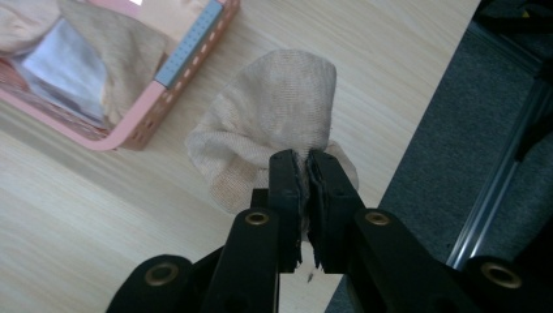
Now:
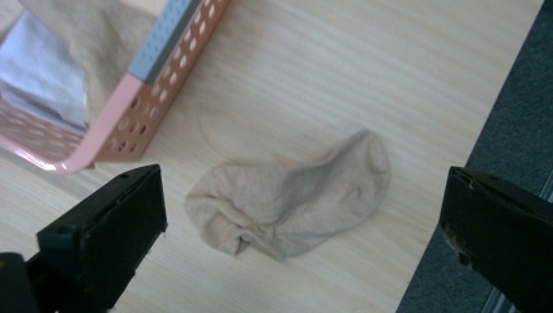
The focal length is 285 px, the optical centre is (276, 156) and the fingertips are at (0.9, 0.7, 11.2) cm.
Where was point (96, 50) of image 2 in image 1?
[122, 59]
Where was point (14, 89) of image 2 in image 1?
[44, 83]
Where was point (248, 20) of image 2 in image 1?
[238, 44]
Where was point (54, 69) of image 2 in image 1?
[77, 70]
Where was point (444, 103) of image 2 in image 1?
[383, 120]
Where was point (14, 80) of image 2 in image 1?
[47, 76]
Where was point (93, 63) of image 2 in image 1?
[120, 69]
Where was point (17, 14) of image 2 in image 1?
[52, 23]
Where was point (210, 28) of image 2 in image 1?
[209, 48]
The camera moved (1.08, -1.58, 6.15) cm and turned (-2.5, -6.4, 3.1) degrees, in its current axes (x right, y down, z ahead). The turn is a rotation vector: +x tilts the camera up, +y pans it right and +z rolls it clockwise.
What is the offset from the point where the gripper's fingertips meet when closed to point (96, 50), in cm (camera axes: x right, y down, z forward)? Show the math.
Match in image 1: (122, 59)
Lens distortion: small
With the camera's turn undone = (122, 59) rotated by (2.5, 6.4, -3.1) degrees = (154, 58)
Disparity in x = 154 - 96 = 58 px
Pixels from centre = 154 - 276 = -122 px
Depth = (focal length · move right - pixels from centre · move ahead) / disparity = (285 · 1.08 - (-122) · 6.15) / 58 = (307.8 - (-750.3)) / 58 = 1058.1 / 58 = 18.2 cm
Right of the camera ≈ -11.6 cm
Down from the camera ≈ -6.9 cm
From the fingertips = (right, down, depth) - fingertips = (-11.6, -6.9, 18.2) - (0.9, 0.7, 11.2) = (-12.5, -7.6, 7.0) cm
Would the fingertips close on that exact spot? no
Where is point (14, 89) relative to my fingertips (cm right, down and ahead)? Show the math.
Match in image 1: (44, 83)
Lens distortion: small
With the camera's turn undone = (44, 83) rotated by (2.5, 6.4, -3.1) degrees = (87, 87)
Disparity in x = 87 - 14 = 73 px
Pixels from centre = 87 - 276 = -189 px
Depth = (focal length · move right - pixels from centre · move ahead) / disparity = (285 · 1.08 - (-189) · 6.15) / 73 = (307.8 - (-1162.35)) / 73 = 1470.15 / 73 = 20.1 cm
Right of the camera = (x - centre x) · depth / focal length = (14 - 276) · 20.1 / 285 = -18.5 cm
Down from the camera = (y - centre y) · depth / focal length = (89 - 156) · 20.1 / 285 = -4.7 cm
From the fingertips = (right, down, depth) - fingertips = (-18.5, -4.7, 20.1) - (0.9, 0.7, 11.2) = (-19.4, -5.4, 8.9) cm
Would the fingertips close on that exact spot? no
